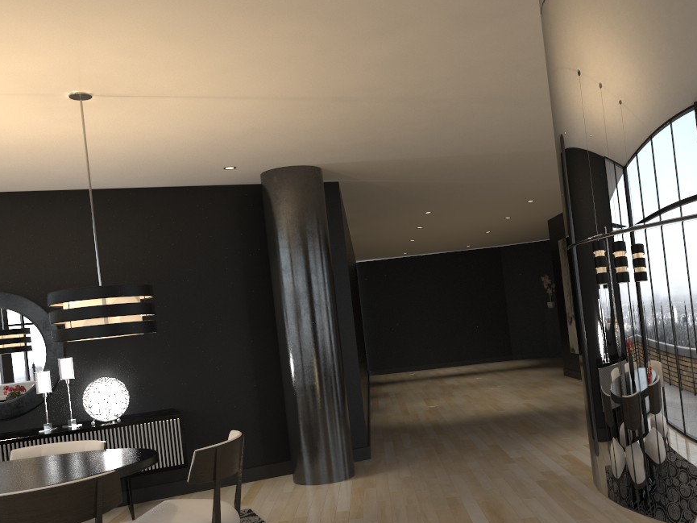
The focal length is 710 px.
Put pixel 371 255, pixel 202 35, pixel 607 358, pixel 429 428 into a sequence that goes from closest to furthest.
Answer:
1. pixel 607 358
2. pixel 202 35
3. pixel 429 428
4. pixel 371 255

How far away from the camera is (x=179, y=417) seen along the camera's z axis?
18.6 feet

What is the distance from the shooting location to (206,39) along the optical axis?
11.2 ft

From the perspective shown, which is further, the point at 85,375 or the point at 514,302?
the point at 514,302

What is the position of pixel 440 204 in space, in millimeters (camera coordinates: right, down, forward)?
(1193, -737, 9278)

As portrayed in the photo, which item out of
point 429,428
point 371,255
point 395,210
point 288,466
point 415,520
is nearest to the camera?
point 415,520

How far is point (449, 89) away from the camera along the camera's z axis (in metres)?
4.54

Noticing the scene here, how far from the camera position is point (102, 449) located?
167 inches

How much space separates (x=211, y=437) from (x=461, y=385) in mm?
6977

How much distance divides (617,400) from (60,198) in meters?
5.59

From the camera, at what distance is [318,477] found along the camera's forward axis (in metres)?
5.96

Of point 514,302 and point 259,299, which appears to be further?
point 514,302

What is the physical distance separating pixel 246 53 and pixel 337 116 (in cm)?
131

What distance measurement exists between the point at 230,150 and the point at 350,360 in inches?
97.1

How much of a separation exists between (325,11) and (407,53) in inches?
28.9

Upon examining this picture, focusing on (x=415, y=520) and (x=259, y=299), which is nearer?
(x=415, y=520)

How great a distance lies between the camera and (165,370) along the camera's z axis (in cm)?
626

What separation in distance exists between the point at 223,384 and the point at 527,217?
6932 mm

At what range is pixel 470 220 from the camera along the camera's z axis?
1133 centimetres

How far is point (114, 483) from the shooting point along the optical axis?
3196mm

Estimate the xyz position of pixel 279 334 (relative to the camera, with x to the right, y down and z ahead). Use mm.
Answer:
(-606, 637, 6215)

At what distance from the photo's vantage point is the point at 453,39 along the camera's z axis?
3.71 m

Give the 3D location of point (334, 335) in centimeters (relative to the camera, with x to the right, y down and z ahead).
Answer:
(-12, 65, 618)
